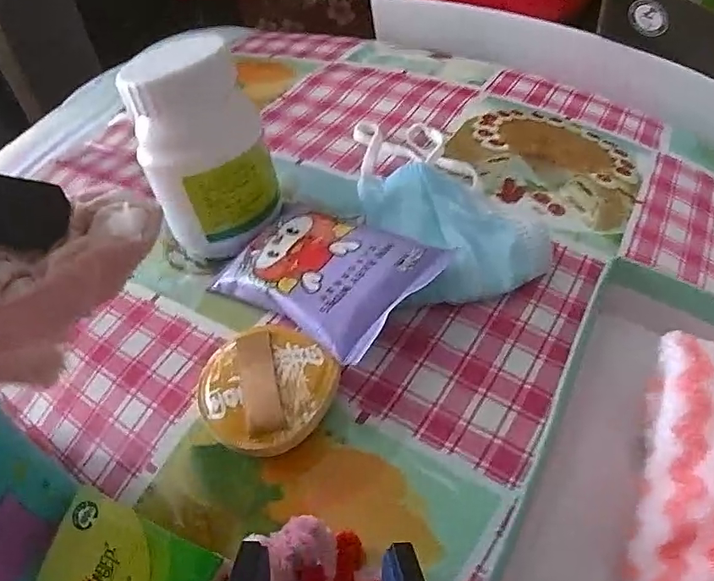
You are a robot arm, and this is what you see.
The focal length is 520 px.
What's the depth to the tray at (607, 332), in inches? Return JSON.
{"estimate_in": 7.7}
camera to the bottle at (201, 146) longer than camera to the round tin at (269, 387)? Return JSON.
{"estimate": true}
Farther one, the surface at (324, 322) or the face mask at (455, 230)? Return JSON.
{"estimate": "face mask at (455, 230)"}
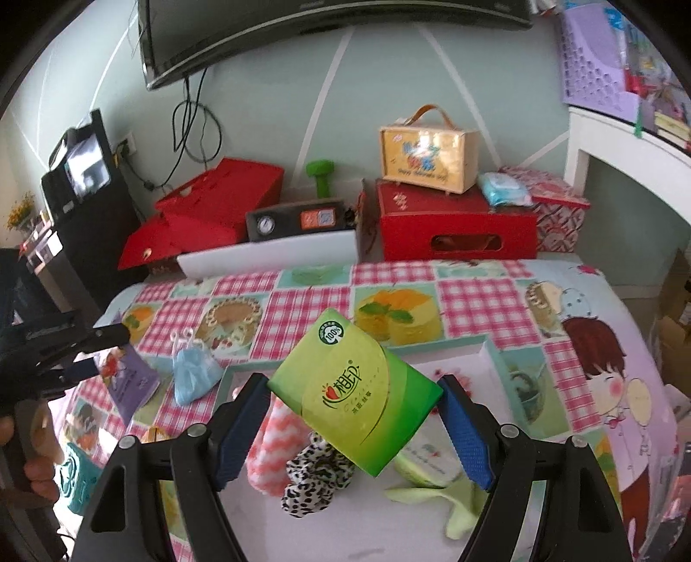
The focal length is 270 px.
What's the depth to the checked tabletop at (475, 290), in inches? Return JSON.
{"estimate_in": 13.6}
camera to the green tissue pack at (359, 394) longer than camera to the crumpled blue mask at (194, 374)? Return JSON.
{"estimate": false}
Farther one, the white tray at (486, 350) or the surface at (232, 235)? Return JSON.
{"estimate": "surface at (232, 235)"}
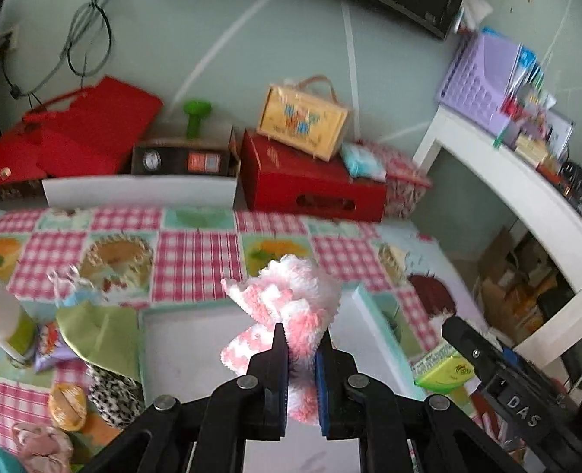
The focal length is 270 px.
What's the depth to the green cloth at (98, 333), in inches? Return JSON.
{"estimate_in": 7.5}
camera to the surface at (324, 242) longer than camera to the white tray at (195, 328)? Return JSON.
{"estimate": true}
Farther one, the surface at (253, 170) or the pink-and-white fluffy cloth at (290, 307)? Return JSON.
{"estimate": "surface at (253, 170)"}
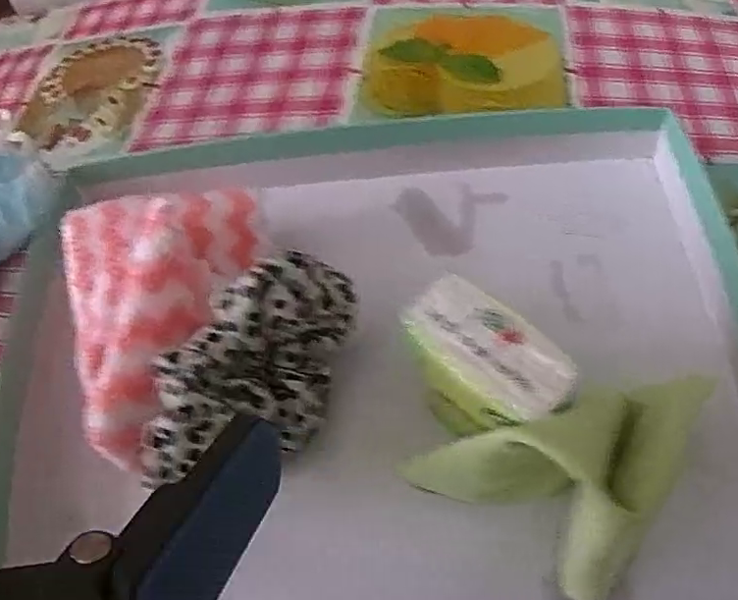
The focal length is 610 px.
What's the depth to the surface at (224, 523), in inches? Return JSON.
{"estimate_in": 3.6}
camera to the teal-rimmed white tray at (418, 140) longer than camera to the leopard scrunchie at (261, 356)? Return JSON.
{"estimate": true}
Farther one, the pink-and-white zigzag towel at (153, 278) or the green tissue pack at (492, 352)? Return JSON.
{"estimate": "pink-and-white zigzag towel"}
